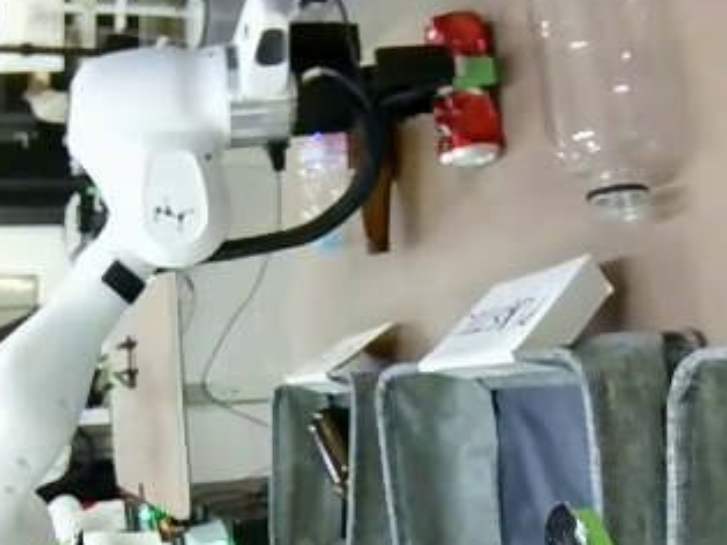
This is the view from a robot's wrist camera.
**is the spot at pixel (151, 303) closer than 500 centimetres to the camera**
yes

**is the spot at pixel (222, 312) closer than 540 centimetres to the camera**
yes

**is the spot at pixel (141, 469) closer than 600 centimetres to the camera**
yes

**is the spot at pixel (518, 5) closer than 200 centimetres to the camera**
yes

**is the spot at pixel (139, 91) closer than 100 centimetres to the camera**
yes

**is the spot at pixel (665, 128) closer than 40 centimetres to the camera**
no

